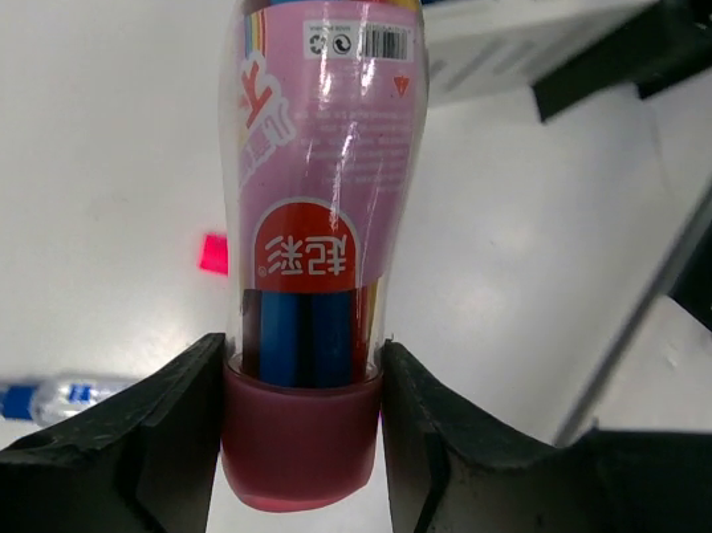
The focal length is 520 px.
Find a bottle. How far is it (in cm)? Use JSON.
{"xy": [325, 69], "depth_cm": 10.8}
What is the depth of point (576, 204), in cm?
43.1
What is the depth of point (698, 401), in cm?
44.6
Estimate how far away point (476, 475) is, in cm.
5.6
